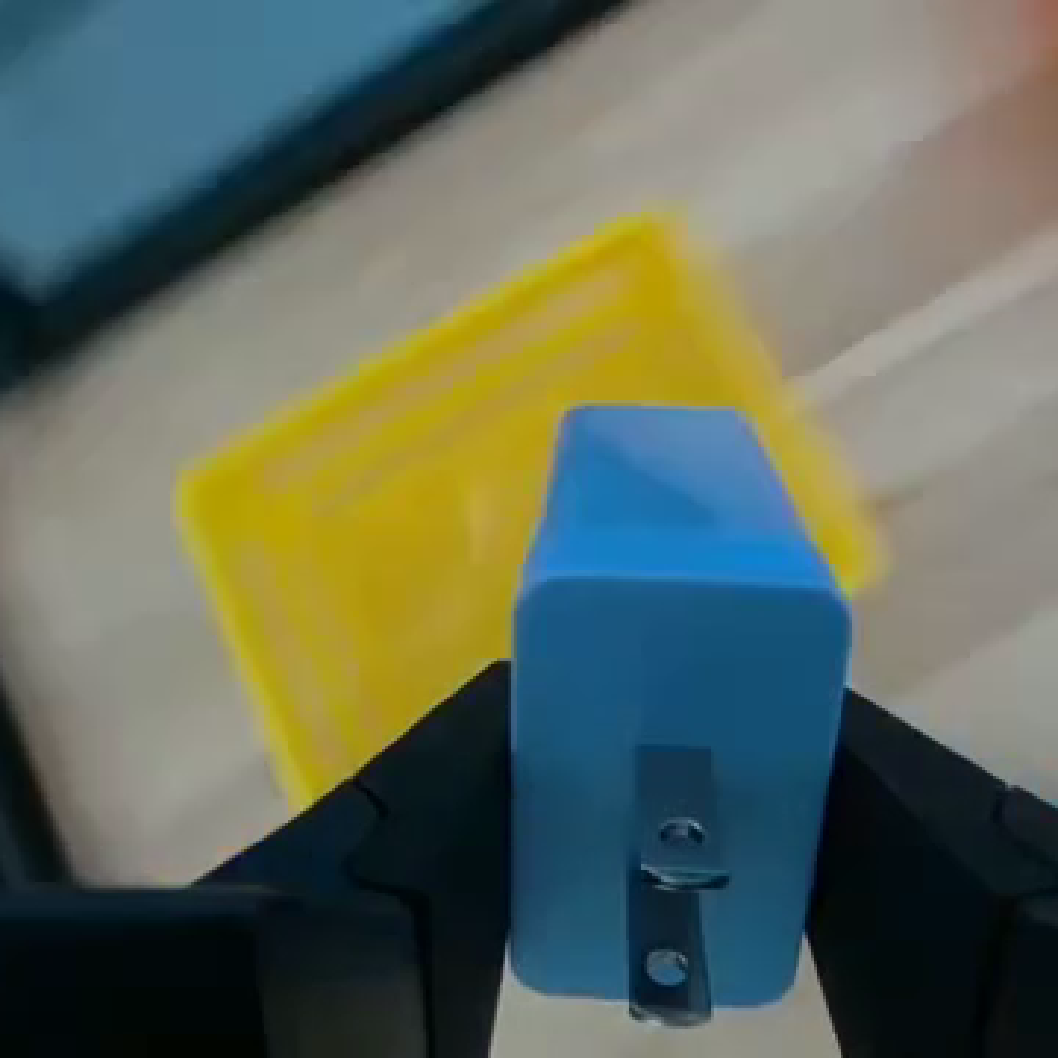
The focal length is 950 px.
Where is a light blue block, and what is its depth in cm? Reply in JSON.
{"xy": [680, 615], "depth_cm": 7.7}
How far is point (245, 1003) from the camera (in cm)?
3.6
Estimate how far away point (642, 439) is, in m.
0.12
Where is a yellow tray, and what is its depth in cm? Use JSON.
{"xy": [360, 512], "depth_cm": 26.2}
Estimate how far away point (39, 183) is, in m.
0.34
